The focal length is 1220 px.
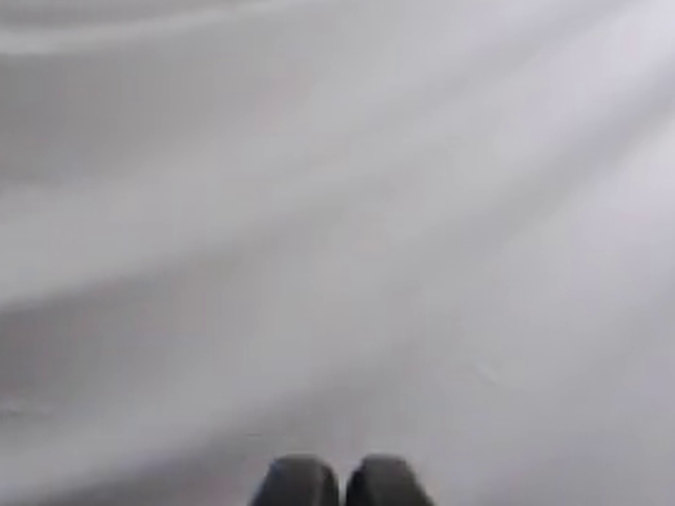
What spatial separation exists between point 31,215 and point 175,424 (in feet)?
0.939

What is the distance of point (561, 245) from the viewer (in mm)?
1140

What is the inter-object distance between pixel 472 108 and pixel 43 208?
0.510 meters

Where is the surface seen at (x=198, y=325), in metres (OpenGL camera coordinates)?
(-0.150, -0.078, -1.313)

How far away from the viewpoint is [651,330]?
43.97 inches

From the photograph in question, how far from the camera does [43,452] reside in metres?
1.417

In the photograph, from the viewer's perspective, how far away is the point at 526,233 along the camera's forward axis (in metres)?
1.152

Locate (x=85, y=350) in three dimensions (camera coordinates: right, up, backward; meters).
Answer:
(-0.283, -0.109, -1.375)

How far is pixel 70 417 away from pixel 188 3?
0.491 metres

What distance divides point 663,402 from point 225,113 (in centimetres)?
51.6

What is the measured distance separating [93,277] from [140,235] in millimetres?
77

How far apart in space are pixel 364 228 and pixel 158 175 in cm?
24.0

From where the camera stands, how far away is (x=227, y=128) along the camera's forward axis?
4.133 ft

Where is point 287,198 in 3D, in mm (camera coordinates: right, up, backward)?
(-51, 56, -1248)

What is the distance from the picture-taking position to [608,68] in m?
1.094

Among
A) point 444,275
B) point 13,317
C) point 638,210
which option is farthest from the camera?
point 13,317

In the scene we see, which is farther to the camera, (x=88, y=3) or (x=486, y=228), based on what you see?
(x=88, y=3)

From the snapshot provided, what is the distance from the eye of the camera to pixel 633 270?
1.115m

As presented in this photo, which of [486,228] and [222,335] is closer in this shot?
[486,228]

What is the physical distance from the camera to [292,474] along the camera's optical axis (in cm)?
12.0

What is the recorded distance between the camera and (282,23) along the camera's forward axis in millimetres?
1210

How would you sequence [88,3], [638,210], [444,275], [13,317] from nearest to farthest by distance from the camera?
[638,210] < [444,275] < [88,3] < [13,317]

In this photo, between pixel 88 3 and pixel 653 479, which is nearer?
pixel 653 479
